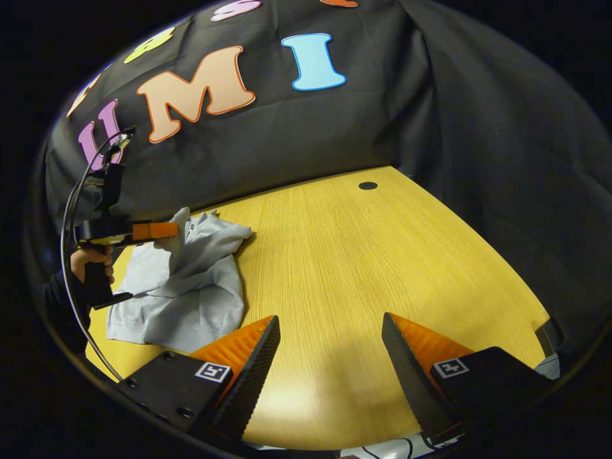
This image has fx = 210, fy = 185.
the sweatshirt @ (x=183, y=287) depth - 34.0 centimetres
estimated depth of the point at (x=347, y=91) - 50.1 centimetres
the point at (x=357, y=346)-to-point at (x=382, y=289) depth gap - 6.5 centimetres
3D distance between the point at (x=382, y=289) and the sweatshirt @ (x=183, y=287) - 36.3 centimetres
